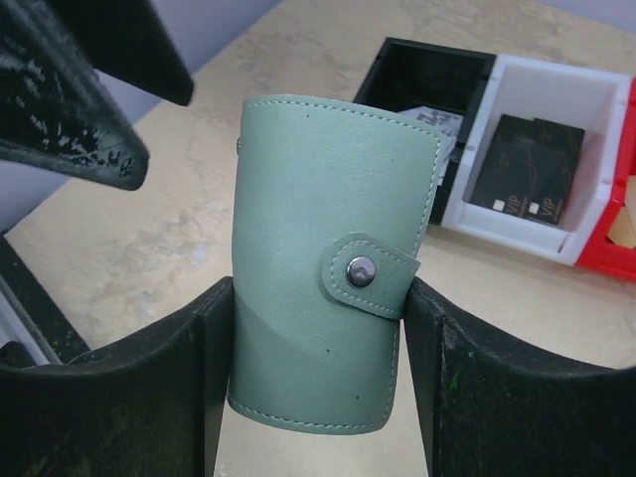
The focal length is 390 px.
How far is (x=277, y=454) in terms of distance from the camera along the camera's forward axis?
0.34m

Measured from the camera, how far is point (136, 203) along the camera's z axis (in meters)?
0.48

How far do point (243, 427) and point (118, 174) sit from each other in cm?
31.4

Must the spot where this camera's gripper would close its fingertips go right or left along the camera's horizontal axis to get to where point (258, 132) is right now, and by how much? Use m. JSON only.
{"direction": "left", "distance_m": 0.021}

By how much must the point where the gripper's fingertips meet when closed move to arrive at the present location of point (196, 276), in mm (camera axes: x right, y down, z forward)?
(-140, 20, 278)

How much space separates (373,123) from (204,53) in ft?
1.85

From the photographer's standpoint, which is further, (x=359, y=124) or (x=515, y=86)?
(x=515, y=86)

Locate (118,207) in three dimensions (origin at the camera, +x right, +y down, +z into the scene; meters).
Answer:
(-0.258, -0.046, 0.486)

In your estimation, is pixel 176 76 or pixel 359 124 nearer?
pixel 359 124

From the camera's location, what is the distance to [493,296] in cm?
37.1

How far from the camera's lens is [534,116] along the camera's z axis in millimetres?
428

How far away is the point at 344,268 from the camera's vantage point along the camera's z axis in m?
0.12

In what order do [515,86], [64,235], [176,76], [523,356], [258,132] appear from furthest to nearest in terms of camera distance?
1. [64,235]
2. [515,86]
3. [176,76]
4. [258,132]
5. [523,356]

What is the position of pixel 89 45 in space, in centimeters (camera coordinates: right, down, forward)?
(-10.2, -8.6, 16.8)

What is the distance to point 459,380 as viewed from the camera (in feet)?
0.29

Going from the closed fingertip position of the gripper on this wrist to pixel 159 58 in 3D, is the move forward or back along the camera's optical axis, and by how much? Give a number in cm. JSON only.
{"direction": "forward", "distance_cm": 2.5}

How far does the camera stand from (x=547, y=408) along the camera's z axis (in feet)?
0.17

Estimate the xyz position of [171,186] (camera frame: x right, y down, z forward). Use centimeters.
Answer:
(-19.2, -7.2, 48.7)

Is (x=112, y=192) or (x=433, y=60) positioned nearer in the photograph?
(x=433, y=60)

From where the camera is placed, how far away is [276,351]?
0.12m

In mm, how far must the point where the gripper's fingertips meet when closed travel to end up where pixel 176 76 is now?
119

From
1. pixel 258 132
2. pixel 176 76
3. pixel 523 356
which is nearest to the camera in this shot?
pixel 523 356

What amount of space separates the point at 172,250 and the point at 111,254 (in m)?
0.08

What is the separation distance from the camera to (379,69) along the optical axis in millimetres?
414

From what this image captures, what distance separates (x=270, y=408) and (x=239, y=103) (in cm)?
48.7

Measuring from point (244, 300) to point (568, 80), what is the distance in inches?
16.06

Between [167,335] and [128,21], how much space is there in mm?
146
